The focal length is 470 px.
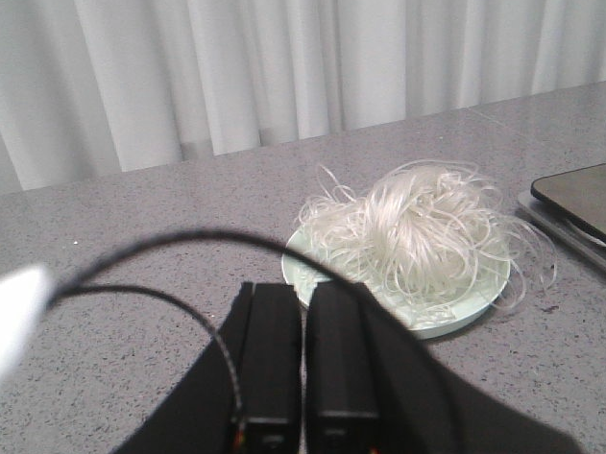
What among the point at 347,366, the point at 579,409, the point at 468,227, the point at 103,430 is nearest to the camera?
the point at 347,366

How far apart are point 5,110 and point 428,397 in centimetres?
69.2

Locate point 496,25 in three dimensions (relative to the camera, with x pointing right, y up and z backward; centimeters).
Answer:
(30.4, 31.6, -73.0)

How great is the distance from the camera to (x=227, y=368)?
80 millimetres

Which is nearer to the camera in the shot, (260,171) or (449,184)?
(449,184)

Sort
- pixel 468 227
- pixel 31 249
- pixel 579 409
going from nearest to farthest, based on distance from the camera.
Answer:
pixel 579 409, pixel 468 227, pixel 31 249

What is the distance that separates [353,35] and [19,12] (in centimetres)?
43.7

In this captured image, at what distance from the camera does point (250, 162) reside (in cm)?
67.1

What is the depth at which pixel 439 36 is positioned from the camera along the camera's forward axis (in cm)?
71.3

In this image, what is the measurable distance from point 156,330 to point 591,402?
30.7cm

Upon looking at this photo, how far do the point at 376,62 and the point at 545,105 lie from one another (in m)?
0.290

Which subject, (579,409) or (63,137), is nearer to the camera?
(579,409)

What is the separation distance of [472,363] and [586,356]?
0.074m

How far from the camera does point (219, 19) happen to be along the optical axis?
24.22 inches

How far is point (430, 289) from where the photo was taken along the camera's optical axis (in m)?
0.350

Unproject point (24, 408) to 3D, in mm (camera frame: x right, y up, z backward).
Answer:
(-191, -124, -332)

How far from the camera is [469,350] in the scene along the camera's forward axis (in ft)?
1.089

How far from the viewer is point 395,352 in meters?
0.083

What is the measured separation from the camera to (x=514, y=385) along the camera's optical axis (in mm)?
304

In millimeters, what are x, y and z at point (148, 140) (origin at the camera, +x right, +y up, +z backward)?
(-222, 124, -675)

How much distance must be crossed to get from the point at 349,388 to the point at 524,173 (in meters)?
0.544

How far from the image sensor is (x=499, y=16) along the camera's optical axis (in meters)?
0.720
